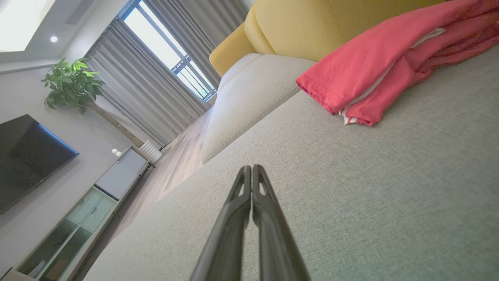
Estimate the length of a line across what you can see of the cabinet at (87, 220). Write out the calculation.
Physical span ~ 35.2 cm
Opposite edges: (73, 207), (100, 232)
Span in the image = sqrt((100 - 73)**2 + (232 - 207)**2) = 37 px
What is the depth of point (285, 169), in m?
0.253
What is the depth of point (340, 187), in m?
0.188
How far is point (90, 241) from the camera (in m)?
1.777
